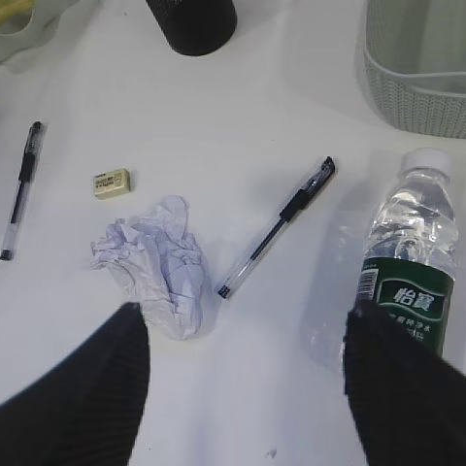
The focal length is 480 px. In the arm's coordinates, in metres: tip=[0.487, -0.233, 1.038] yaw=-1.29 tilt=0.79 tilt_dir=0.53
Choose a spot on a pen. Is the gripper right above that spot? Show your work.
Pen: at (280, 226)
Spot straight below the gripper: (322, 357)
Gap right in the picture: about -0.028 m
Gap up in the picture: about 0.107 m
Picture right, in the arm's axes = (cos(yaw), sin(yaw)) = (cos(-1.29), sin(-1.29)) = (0.277, -0.961)
Picture up, in the arm's axes = (-sin(yaw), cos(yaw)) = (0.961, 0.277)
Move = gap right * picture right + gap up * picture up = -0.028 * (0.277, -0.961) + 0.107 * (0.961, 0.277) = (0.095, 0.057) m
Target = tip + move = (0.487, -0.233) + (0.095, 0.057) = (0.582, -0.176) m
Length of the move = sqrt(0.095^2 + 0.057^2) = 0.111 m
Lined up (within 0.02 m)? 0.111 >= 0.02, so no
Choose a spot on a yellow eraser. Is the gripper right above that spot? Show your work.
Yellow eraser: at (111, 183)
Spot straight below the gripper: (322, 357)
Gap right in the picture: about -0.187 m
Gap up in the picture: about 0.163 m
Picture right, in the arm's axes = (cos(yaw), sin(yaw)) = (cos(-1.29), sin(-1.29)) = (0.277, -0.961)
Picture up, in the arm's axes = (-sin(yaw), cos(yaw)) = (0.961, 0.277)
Move = gap right * picture right + gap up * picture up = -0.187 * (0.277, -0.961) + 0.163 * (0.961, 0.277) = (0.105, 0.225) m
Target = tip + move = (0.487, -0.233) + (0.105, 0.225) = (0.592, -0.008) m
Length of the move = sqrt(0.105^2 + 0.225^2) = 0.248 m
Lined up (within 0.02 m)? 0.248 >= 0.02, so no
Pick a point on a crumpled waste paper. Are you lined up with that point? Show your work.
Crumpled waste paper: at (159, 263)
Spot straight below the gripper: (322, 357)
Gap right in the picture: about -0.115 m
Gap up in the picture: about 0.071 m
Picture right, in the arm's axes = (cos(yaw), sin(yaw)) = (cos(-1.29), sin(-1.29)) = (0.277, -0.961)
Picture up, in the arm's axes = (-sin(yaw), cos(yaw)) = (0.961, 0.277)
Move = gap right * picture right + gap up * picture up = -0.115 * (0.277, -0.961) + 0.071 * (0.961, 0.277) = (0.036, 0.130) m
Target = tip + move = (0.487, -0.233) + (0.036, 0.130) = (0.523, -0.103) m
Length of the move = sqrt(0.036^2 + 0.130^2) = 0.135 m
Lined up (within 0.02 m)? 0.135 >= 0.02, so no
